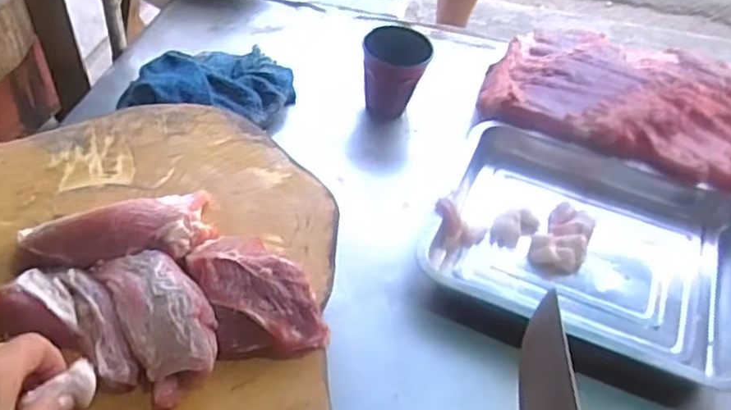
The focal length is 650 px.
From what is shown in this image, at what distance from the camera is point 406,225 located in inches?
27.97

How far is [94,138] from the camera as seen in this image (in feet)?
1.960

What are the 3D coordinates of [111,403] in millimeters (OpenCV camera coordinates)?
(-169, 132, 418)

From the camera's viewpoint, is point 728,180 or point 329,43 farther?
point 329,43

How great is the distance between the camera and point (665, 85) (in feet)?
2.706

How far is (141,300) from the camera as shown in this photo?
1.439 ft

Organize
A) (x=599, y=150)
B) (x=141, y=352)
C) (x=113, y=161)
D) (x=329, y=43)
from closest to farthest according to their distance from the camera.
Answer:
(x=141, y=352), (x=113, y=161), (x=599, y=150), (x=329, y=43)

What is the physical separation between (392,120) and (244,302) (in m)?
0.414

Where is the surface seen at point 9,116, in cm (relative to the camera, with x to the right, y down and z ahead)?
(-85.8, -21.5, 150.5)

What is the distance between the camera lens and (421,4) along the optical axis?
8.284ft

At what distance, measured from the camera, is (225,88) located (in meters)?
0.738

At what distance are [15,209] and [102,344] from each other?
0.174m

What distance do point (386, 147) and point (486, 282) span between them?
0.235 metres

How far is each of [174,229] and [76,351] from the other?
4.33 inches

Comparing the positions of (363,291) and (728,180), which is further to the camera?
(728,180)

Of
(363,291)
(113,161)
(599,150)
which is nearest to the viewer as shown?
(113,161)

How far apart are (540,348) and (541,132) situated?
1.272 ft

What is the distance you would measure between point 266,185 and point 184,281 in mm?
162

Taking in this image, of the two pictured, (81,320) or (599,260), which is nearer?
(81,320)

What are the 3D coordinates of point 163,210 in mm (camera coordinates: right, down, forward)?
(-156, 4, 489)

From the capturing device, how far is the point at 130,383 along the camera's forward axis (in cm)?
42.4

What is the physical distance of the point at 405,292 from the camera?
64.4cm

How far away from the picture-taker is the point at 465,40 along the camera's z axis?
0.959 meters
